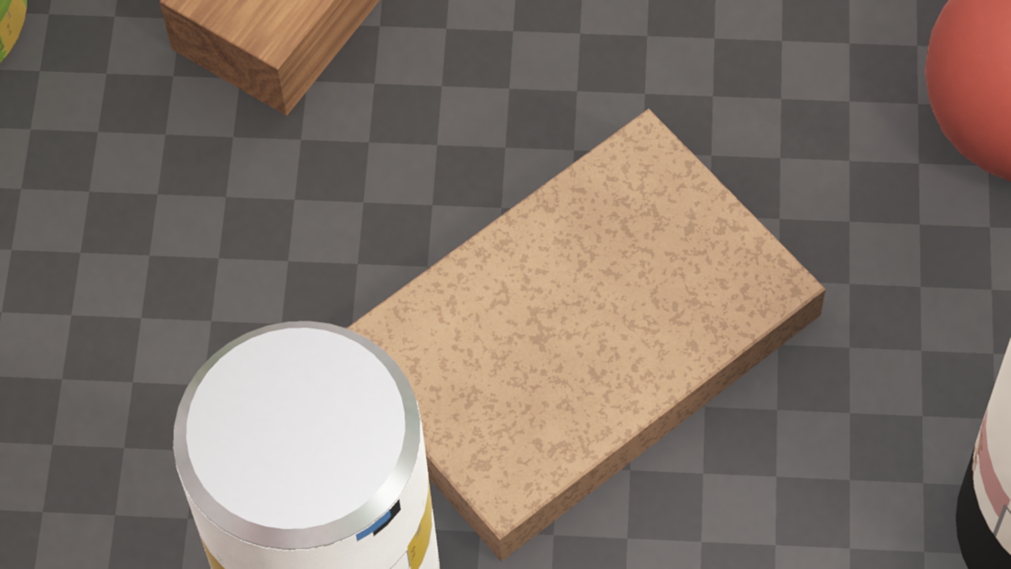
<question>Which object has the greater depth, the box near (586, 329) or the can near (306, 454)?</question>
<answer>The box</answer>
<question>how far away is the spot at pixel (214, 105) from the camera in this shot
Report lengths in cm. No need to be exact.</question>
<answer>89 centimetres</answer>
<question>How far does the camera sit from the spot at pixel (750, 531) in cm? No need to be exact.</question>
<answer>82 centimetres</answer>
